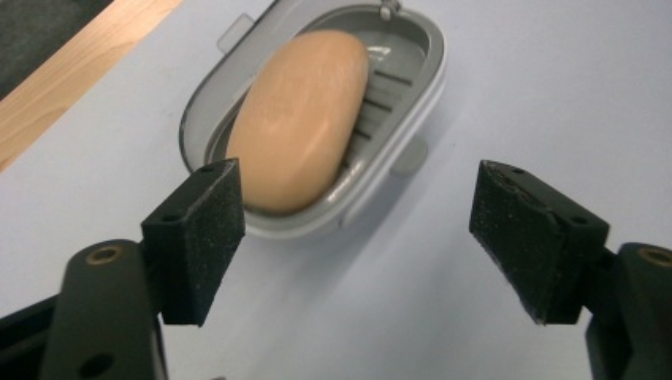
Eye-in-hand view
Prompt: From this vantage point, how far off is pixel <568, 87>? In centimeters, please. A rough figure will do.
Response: About 20 cm

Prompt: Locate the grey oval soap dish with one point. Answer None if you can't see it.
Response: <401, 111>

